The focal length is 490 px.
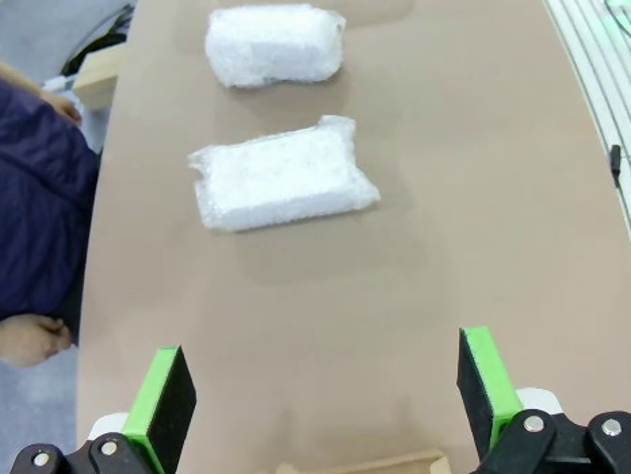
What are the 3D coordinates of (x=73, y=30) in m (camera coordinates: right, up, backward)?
(-1.222, 1.024, -2.119)

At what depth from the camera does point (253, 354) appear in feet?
1.529

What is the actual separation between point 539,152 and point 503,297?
166 millimetres

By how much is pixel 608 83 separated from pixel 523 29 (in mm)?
218

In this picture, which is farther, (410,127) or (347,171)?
(410,127)

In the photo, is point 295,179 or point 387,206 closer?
point 295,179

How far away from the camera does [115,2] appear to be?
2.128m

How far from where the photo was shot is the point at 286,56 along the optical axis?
51.8 cm

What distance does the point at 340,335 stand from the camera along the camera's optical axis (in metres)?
0.459

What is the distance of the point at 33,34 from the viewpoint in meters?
2.190

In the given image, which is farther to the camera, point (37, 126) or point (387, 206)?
point (37, 126)

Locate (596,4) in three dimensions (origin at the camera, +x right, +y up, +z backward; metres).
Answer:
(0.500, 0.406, -0.705)

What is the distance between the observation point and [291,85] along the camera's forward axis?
0.571m

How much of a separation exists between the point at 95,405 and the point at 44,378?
4.172 feet

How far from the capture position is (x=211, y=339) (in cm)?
47.8

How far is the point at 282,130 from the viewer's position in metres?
0.551

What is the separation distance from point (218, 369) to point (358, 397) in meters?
0.138

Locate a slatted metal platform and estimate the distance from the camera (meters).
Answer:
[630,85], 0.637 meters
